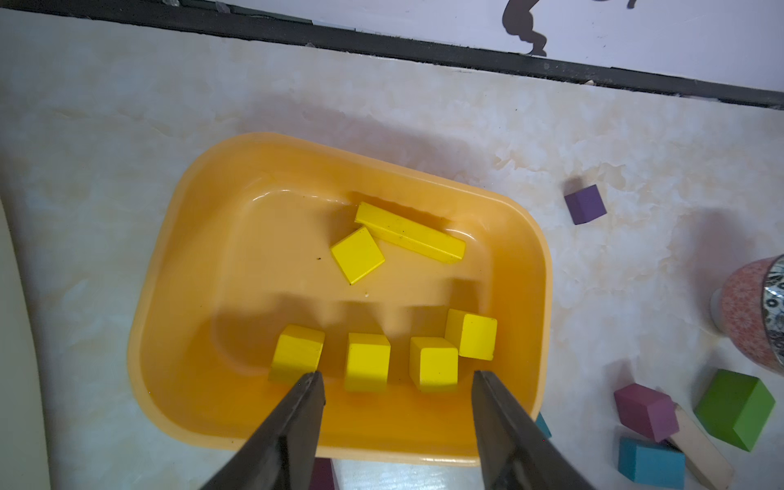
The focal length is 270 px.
Query: My hand camera: how far up or down to the tub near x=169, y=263 from my aim in inches? Leave out the unit. Use signs: + is down.
Result: -0.3
Query: How far must I translate sideways so my jaws align with the tub in inches? Leave out the unit. Count right as positive.
Result: -4.9
